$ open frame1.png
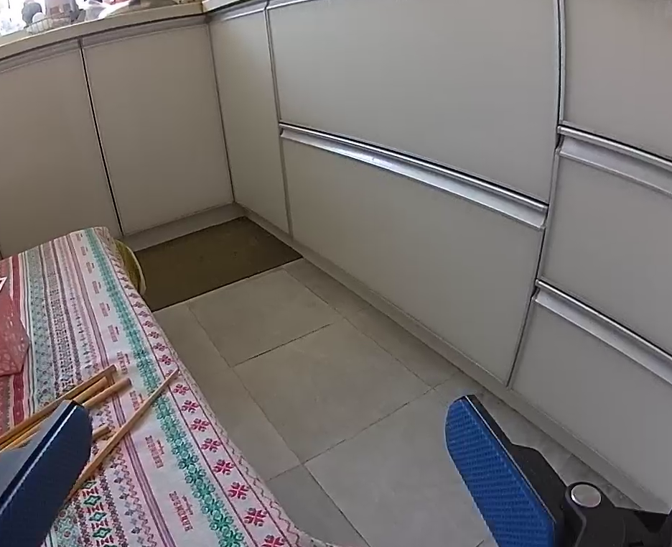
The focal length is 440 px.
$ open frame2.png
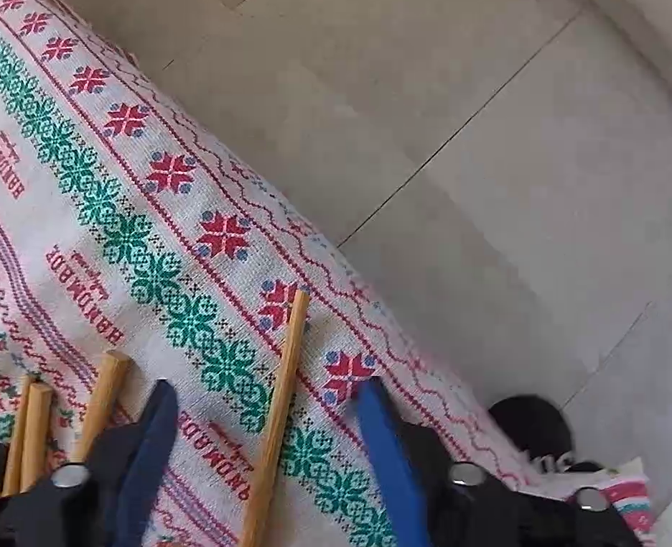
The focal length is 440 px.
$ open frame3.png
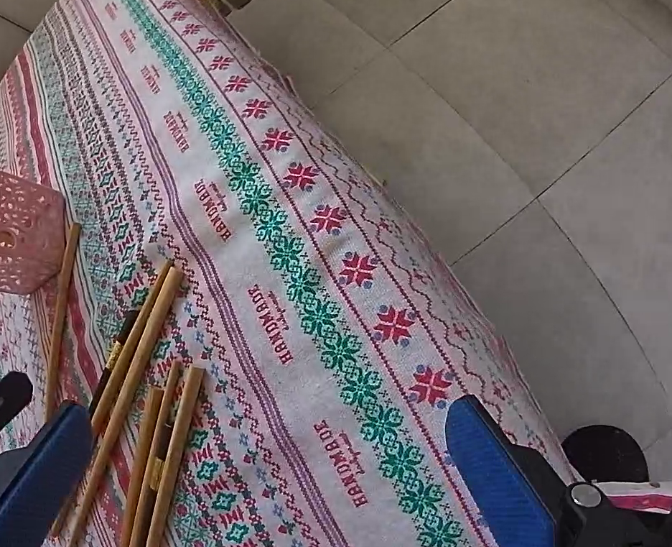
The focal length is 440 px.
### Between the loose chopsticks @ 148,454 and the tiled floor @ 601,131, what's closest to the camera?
loose chopsticks

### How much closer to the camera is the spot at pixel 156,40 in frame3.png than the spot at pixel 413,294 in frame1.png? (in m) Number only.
0.564

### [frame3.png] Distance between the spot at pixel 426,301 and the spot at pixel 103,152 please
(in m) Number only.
0.257

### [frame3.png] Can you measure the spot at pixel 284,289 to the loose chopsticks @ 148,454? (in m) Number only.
0.122

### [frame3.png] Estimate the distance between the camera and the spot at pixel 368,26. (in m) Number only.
0.584

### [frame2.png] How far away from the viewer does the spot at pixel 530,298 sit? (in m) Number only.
0.446

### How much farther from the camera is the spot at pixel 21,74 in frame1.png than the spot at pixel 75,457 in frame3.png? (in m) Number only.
0.817

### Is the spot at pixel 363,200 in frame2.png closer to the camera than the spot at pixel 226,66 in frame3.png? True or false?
False

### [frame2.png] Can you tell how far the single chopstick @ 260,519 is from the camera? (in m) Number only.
0.131

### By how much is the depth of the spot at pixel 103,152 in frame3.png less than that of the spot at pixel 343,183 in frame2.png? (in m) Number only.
0.169

